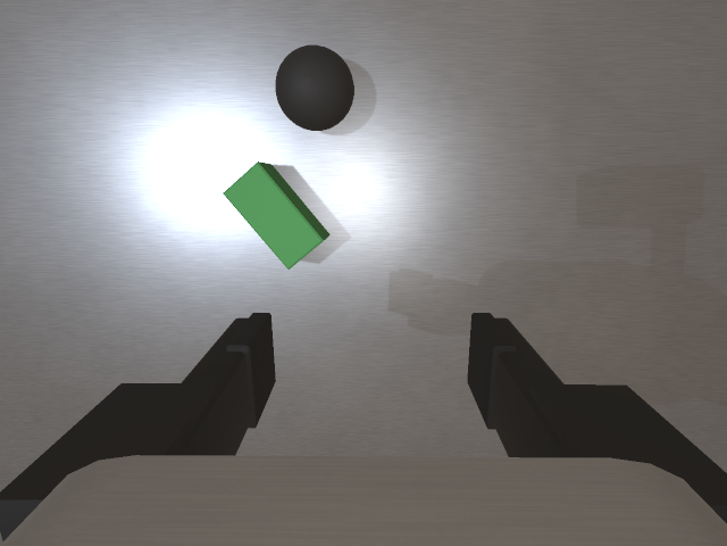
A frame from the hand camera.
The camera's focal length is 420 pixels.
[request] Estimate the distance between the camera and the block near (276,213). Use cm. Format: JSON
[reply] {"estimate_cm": 21.6}
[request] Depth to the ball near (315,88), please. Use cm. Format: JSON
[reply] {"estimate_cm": 19.3}
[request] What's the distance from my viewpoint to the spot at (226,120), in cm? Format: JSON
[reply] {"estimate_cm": 23.6}
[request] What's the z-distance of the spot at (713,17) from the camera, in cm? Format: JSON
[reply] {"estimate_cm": 21.5}
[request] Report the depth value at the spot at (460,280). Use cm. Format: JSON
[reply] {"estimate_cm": 24.9}
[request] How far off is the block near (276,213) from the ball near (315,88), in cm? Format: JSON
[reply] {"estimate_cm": 6.4}
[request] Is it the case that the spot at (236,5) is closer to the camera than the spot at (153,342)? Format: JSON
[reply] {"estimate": true}
